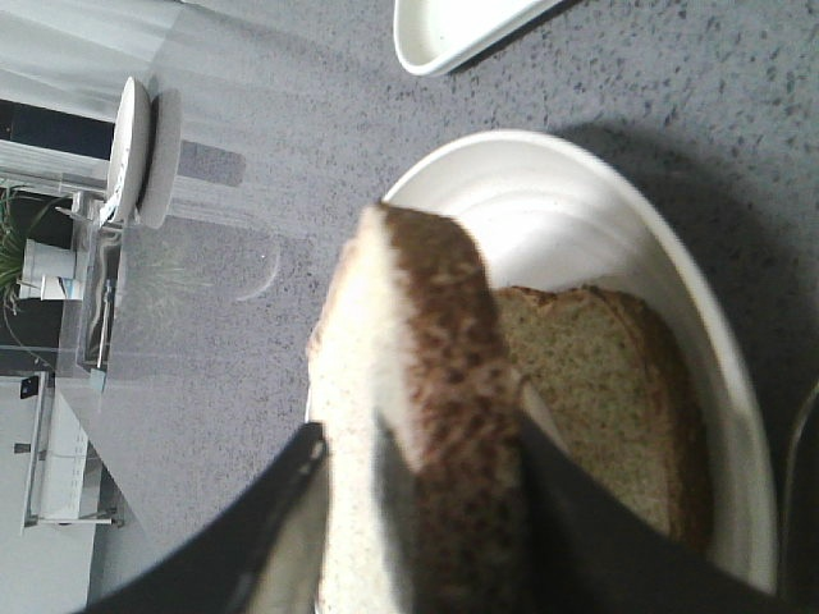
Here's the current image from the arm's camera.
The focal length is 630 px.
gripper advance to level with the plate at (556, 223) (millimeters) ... 76
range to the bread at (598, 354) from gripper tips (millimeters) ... 53
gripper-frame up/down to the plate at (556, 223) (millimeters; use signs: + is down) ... -27
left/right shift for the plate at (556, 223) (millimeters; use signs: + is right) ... 39
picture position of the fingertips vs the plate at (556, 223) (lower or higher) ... lower
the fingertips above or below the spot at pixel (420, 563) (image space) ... above
